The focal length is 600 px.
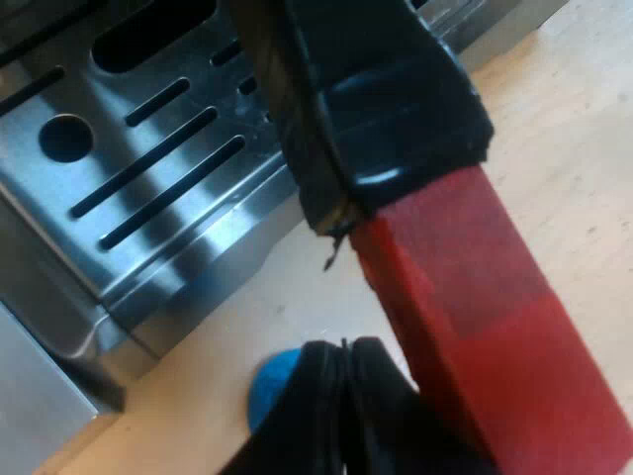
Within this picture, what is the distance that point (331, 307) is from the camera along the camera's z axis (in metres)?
0.278

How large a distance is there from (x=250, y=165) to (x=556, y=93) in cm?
19.9

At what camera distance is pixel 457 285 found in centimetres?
7.7

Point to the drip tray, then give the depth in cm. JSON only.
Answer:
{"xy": [148, 168], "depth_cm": 21.9}

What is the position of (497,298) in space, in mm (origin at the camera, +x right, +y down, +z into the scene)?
(22, 6, 78)

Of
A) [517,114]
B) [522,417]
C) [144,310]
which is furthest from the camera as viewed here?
[517,114]

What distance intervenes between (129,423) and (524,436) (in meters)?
0.209

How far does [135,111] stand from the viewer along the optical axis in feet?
0.732

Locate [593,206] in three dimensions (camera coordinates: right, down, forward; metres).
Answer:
(0.143, -0.025, 0.321)

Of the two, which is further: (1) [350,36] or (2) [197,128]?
(2) [197,128]

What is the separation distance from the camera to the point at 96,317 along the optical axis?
0.668 feet

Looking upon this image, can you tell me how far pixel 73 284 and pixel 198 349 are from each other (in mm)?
73

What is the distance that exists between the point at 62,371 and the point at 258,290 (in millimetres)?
93

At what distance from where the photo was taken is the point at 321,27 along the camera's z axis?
3.08 inches

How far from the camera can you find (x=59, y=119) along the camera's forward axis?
218mm

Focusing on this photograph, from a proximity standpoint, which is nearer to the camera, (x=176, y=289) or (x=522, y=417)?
(x=522, y=417)

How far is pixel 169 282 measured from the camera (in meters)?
0.215

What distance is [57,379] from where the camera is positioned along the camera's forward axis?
201mm
